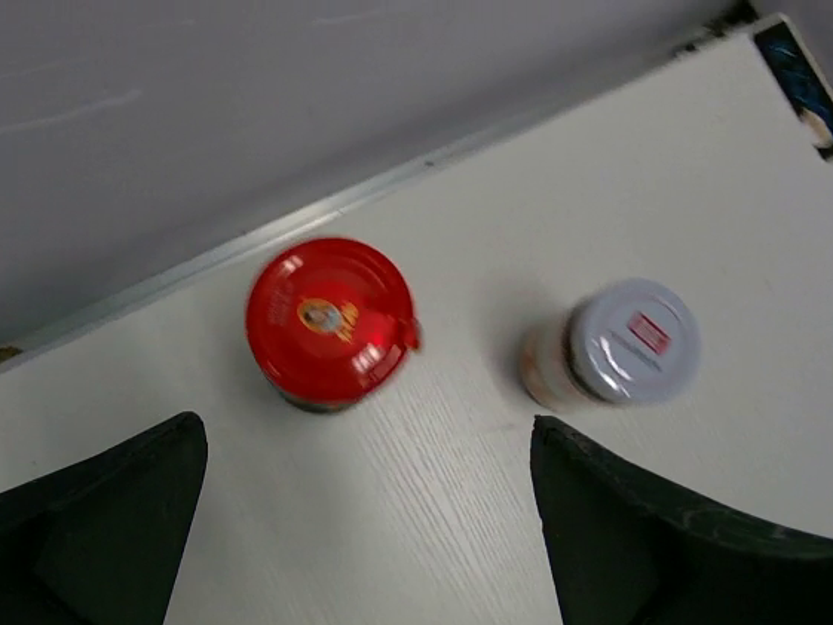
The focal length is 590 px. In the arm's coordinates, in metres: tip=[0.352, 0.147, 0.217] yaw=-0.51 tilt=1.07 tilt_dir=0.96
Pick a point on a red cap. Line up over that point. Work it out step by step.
Red cap: pixel (330, 311)
Where the gripper would land: (319, 447)
Offset right in the picture ≈ -0.005 m
Offset up in the picture ≈ 0.048 m
Picture right, in the arm's axes = (cos(yaw), sin(yaw)) = (cos(-0.51), sin(-0.51)) = (0.873, -0.488)
Picture up, in the arm's axes = (-sin(yaw), cos(yaw)) = (0.488, 0.873)
Move = offset right × picture right + offset up × picture up = -0.005 × (0.873, -0.488) + 0.048 × (0.488, 0.873) = (0.019, 0.044) m
Goal = tip + move = (0.352, 0.147) + (0.019, 0.044) = (0.371, 0.191) m
Length of the move = √(0.019² + 0.044²) = 0.048 m
Lined up to begin with (within 0.02 m)? 0.048 ≥ 0.02, so no
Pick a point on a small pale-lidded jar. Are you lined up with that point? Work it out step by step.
Small pale-lidded jar: pixel (627, 349)
Where the gripper would land: (319, 447)
Offset right in the picture ≈ 0.140 m
Offset up in the picture ≈ 0.045 m
Picture right, in the arm's axes = (cos(yaw), sin(yaw)) = (cos(-0.51), sin(-0.51)) = (0.873, -0.488)
Picture up, in the arm's axes = (-sin(yaw), cos(yaw)) = (0.488, 0.873)
Move = offset right × picture right + offset up × picture up = 0.140 × (0.873, -0.488) + 0.045 × (0.488, 0.873) = (0.144, -0.029) m
Goal = tip + move = (0.352, 0.147) + (0.144, -0.029) = (0.496, 0.118) m
Length of the move = √(0.144² + (-0.029)²) = 0.147 m
Lined up (within 0.02 m)? 0.147 ≥ 0.02, so no
